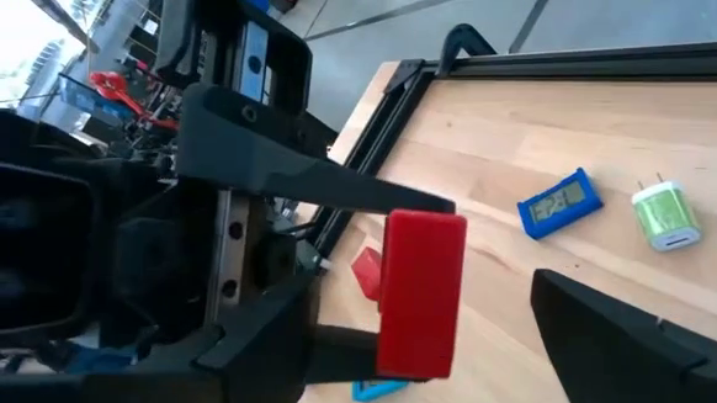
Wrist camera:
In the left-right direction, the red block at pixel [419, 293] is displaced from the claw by 0.5 cm left.
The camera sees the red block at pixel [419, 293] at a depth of 8.3 cm.
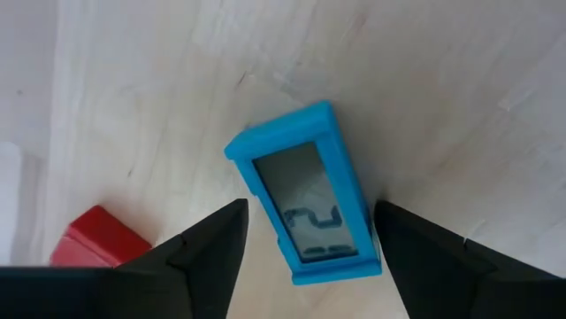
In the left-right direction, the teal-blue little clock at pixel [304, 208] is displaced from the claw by 0.4 cm left.
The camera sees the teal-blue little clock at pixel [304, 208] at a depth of 9.5 cm.
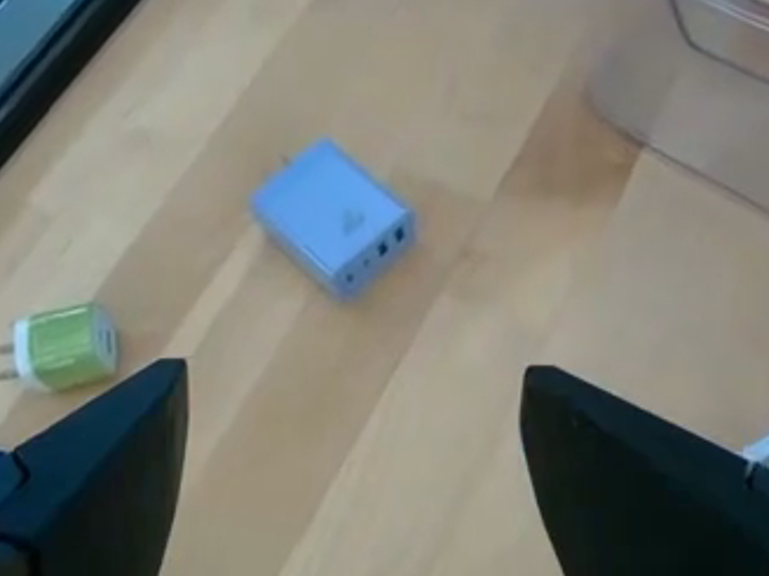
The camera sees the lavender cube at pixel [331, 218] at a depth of 31.5 cm.
